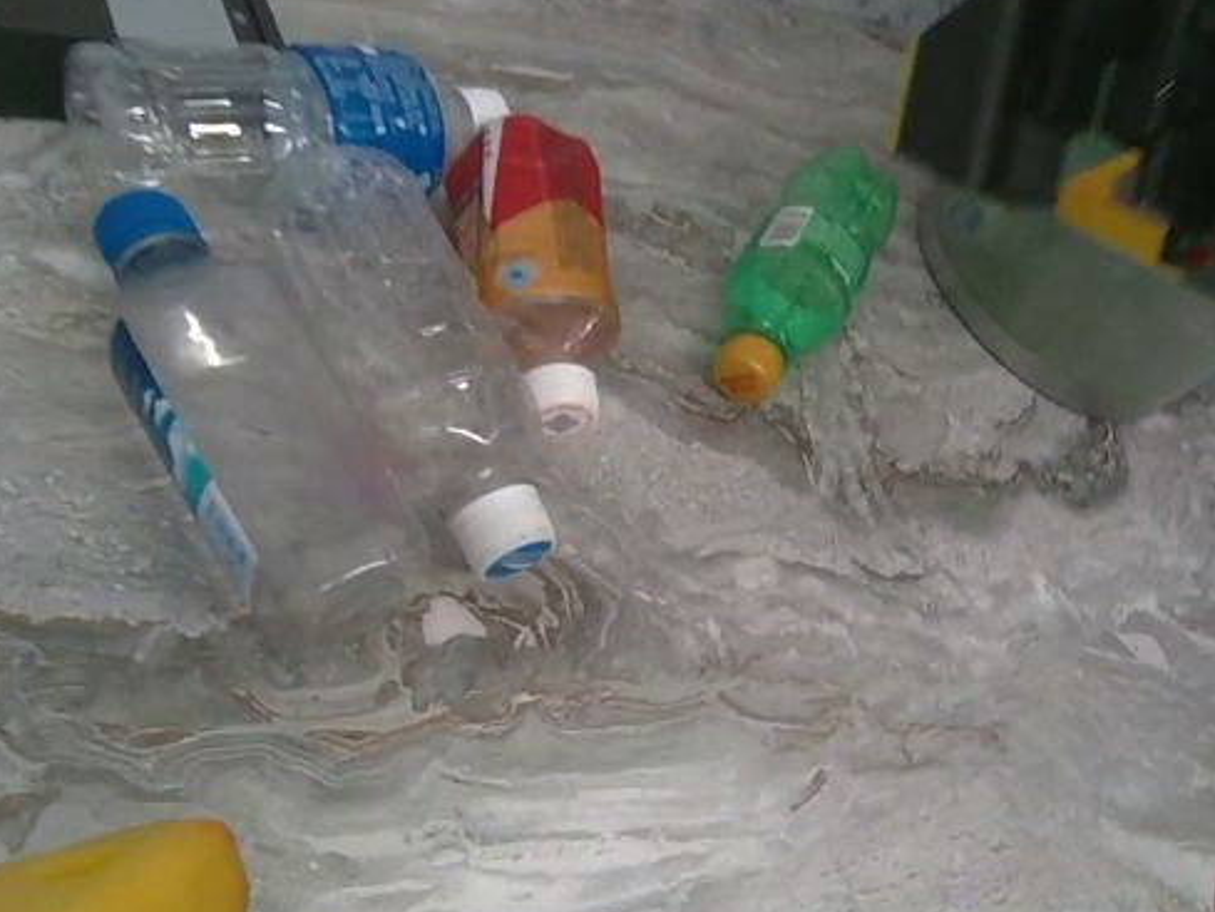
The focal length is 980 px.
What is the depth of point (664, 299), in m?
0.474
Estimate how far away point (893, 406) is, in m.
0.515
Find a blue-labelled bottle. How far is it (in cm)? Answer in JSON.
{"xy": [262, 441], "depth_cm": 28.4}
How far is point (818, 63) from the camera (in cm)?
67.7
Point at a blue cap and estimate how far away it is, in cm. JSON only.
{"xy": [140, 217], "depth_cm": 31.5}
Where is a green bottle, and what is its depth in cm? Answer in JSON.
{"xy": [796, 279], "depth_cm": 44.7}
